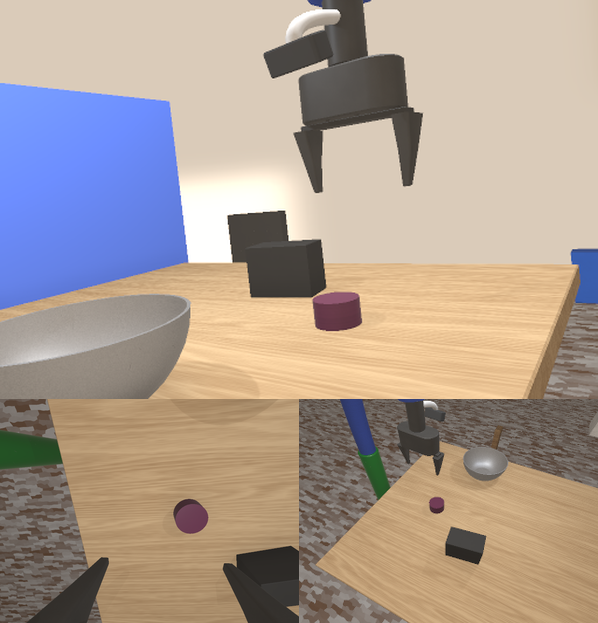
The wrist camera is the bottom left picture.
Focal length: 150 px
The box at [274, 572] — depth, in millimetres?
243 millimetres
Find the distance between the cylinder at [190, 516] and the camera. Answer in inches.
9.6 inches
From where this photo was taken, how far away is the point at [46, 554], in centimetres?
140.2 centimetres
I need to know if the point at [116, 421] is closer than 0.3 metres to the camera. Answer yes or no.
yes
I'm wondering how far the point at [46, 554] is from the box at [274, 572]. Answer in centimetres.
167.6 centimetres
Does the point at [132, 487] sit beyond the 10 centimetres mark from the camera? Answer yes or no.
yes
